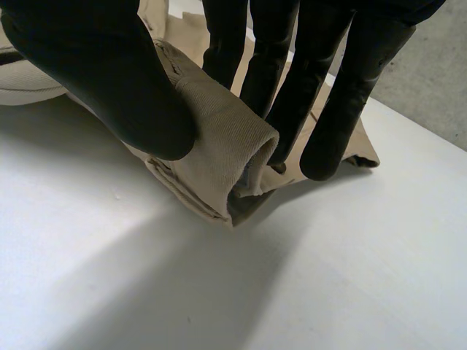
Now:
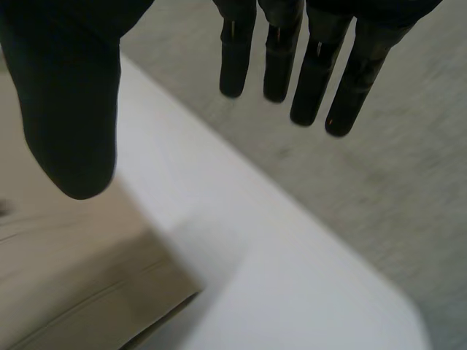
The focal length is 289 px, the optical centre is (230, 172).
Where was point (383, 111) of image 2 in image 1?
out of view
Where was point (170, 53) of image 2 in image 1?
out of view
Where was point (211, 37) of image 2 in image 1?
out of view
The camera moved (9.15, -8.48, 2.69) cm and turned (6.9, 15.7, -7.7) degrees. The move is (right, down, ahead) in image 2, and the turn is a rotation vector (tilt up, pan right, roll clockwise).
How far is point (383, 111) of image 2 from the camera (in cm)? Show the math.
Same point in image 1: out of view, so can't triangulate
Depth by eye ≈ 56.5 cm
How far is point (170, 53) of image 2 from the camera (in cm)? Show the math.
Same point in image 1: out of view, so can't triangulate
Depth by eye ≈ 70.6 cm
